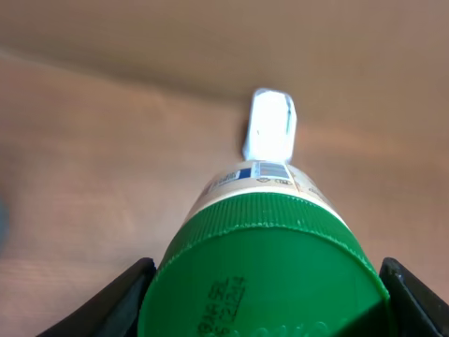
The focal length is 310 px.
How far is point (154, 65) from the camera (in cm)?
63.1
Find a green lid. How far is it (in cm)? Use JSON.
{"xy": [266, 274], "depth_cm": 6.7}
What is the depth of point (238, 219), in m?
0.071
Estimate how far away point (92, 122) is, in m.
0.578
